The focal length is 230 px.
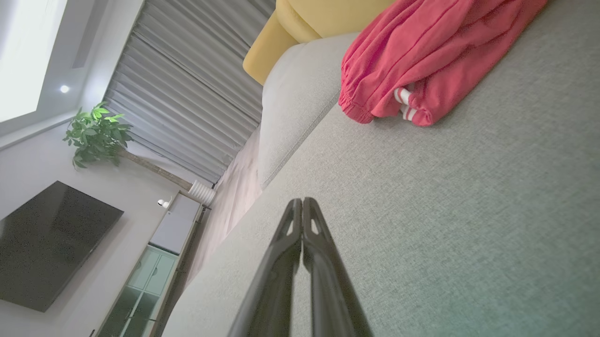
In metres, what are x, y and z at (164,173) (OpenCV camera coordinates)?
(-1.939, -0.198, 3.277)

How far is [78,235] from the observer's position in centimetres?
210.2

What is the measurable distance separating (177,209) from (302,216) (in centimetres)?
309.6

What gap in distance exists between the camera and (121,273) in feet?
7.361

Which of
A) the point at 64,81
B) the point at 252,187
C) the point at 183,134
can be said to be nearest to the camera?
the point at 252,187

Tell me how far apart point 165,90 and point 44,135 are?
155.5 cm

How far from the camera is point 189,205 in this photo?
298.3cm

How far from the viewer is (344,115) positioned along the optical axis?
1.148 feet

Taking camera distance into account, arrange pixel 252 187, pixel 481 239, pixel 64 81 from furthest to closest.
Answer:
pixel 64 81, pixel 252 187, pixel 481 239

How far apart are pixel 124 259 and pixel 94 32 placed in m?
2.900

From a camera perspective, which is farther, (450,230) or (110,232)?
(110,232)

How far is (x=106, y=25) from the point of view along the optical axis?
2865mm

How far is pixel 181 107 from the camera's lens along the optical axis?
3537mm

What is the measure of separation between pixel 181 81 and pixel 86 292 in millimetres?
2852

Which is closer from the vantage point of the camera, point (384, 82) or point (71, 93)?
point (384, 82)

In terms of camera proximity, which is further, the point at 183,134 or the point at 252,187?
the point at 183,134

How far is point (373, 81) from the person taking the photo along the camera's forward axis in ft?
0.717

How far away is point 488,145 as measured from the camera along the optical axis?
152 millimetres

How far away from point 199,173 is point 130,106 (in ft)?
4.682

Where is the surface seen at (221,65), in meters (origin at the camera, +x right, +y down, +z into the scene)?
(-1.132, -1.752, 3.297)

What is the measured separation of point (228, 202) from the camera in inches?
101.80

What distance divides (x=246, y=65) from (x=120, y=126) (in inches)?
69.86

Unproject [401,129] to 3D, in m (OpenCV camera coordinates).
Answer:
(0.099, -0.056, 0.224)
